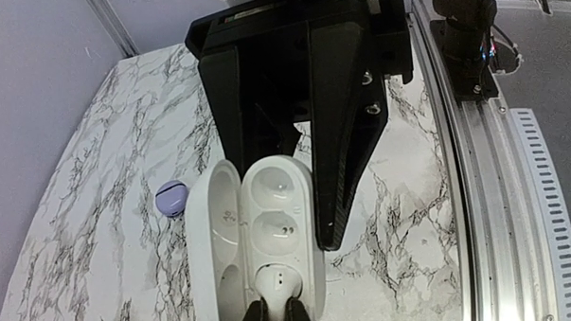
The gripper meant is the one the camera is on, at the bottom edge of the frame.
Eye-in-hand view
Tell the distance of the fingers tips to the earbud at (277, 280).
1.2 cm
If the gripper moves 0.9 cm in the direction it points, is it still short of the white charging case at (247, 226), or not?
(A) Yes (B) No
(A) Yes
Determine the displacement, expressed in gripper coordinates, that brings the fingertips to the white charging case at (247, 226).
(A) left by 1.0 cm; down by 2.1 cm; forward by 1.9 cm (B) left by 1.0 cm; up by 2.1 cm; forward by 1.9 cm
(B) left by 1.0 cm; up by 2.1 cm; forward by 1.9 cm
